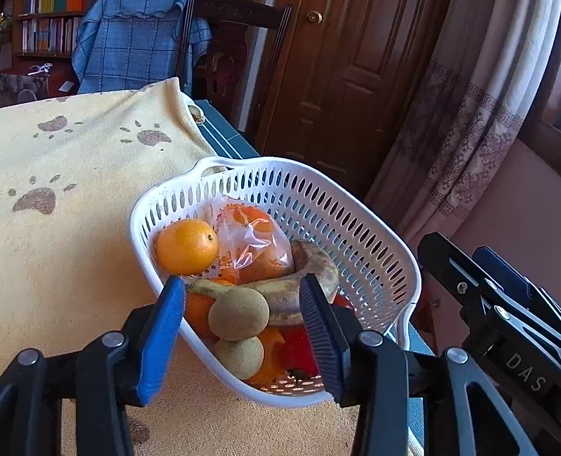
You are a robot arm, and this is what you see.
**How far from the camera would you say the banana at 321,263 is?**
The banana at 321,263 sits about 198 mm away.

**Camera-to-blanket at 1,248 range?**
164 mm from the camera.

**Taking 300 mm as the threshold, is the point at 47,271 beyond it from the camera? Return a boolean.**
False

